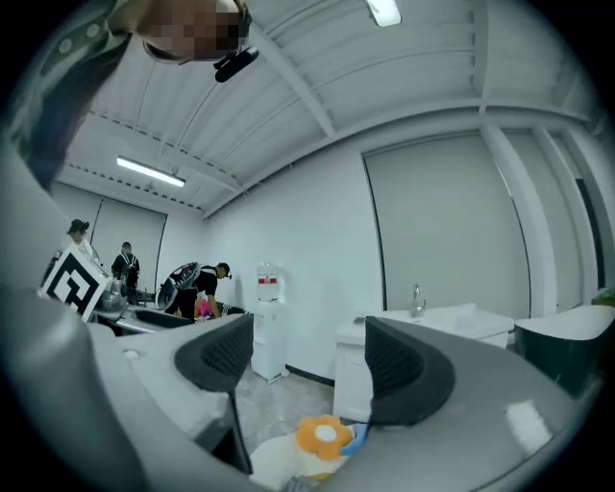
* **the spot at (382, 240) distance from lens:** 1.26 m
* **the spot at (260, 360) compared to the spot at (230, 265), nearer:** the spot at (260, 360)
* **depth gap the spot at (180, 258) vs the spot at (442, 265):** 1.90 m
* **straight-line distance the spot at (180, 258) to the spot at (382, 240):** 4.10 m
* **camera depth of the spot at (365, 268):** 1.22 m
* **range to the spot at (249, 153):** 1.84 m
